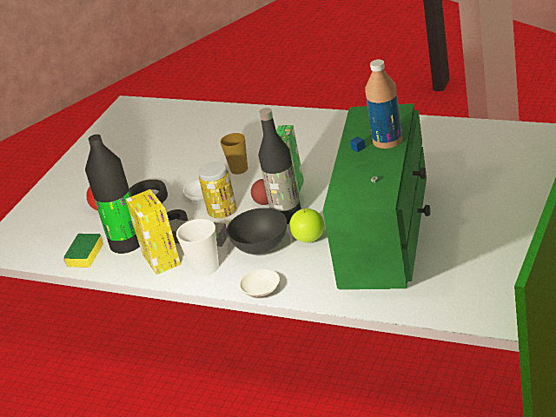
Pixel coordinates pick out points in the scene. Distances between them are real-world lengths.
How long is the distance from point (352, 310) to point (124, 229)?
0.631 meters

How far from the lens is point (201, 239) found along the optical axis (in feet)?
8.977

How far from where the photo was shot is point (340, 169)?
2585mm

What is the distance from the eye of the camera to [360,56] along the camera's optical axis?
5.494 meters

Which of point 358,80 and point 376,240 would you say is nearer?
point 376,240

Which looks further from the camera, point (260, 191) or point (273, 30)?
point (273, 30)

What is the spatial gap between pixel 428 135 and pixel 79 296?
5.862ft

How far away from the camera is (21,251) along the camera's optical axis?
2.931m

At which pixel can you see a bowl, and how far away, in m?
[257, 230], 2.805 m

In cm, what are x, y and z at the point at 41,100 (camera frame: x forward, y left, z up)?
(547.8, 112.3, 51.3)

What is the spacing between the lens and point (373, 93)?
254.9 cm

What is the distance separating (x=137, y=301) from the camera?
4238mm

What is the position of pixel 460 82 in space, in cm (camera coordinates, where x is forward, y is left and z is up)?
(513.4, -80.9, 56.2)

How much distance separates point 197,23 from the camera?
590.0cm

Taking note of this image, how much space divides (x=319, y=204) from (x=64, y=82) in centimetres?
294.1

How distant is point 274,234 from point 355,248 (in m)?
0.333

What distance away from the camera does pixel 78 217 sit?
3.014 metres

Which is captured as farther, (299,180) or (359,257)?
(299,180)
